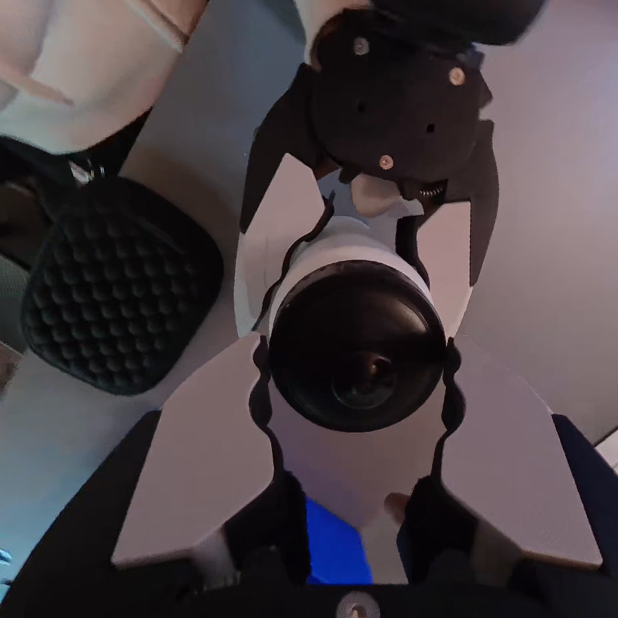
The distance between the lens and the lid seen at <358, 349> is 12.3 cm.
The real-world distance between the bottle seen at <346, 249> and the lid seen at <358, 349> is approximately 4.5 cm.
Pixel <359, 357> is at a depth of 12.0 cm.
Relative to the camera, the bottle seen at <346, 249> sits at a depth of 14.9 cm.
